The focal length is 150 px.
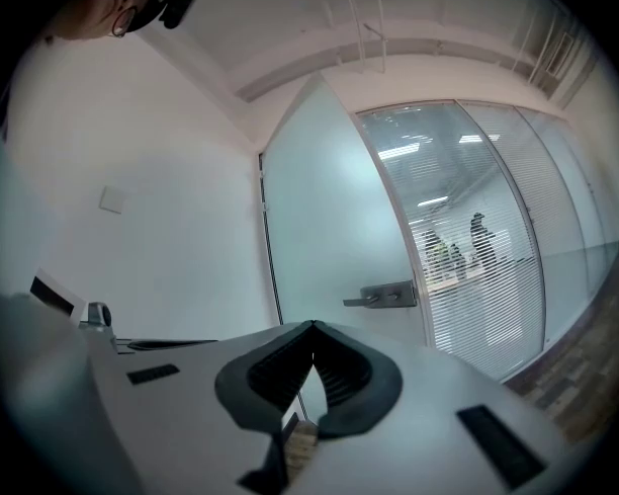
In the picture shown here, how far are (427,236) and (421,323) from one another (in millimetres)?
620

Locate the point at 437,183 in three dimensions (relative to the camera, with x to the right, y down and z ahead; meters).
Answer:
(0.823, -0.411, 0.760)

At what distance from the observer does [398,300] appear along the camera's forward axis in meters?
0.395

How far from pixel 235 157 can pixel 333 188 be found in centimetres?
90.9

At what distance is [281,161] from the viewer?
3.179 ft

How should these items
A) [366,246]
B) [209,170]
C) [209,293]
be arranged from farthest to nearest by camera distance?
[209,170]
[209,293]
[366,246]

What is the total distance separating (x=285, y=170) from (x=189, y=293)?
33.86 inches

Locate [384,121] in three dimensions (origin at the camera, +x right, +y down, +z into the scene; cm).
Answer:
(59.2, -100.1, 92.7)

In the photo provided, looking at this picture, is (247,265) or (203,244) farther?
(247,265)

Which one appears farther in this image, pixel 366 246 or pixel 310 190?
pixel 310 190

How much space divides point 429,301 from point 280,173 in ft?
3.985

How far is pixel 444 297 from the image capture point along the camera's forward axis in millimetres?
676

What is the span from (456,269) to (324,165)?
0.937 metres

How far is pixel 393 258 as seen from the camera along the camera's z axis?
412 millimetres

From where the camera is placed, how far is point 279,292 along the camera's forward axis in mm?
1015

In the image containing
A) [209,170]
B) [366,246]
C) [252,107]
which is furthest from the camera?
[252,107]

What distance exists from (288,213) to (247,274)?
0.458 m

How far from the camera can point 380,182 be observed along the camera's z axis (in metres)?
0.431

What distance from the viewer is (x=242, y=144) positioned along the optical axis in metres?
1.130

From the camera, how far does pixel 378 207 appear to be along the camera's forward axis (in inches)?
17.48

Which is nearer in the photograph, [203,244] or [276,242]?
[203,244]

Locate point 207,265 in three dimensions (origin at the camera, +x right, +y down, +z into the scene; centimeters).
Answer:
(-48.9, 8.9, 66.1)

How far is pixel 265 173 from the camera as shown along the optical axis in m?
1.196
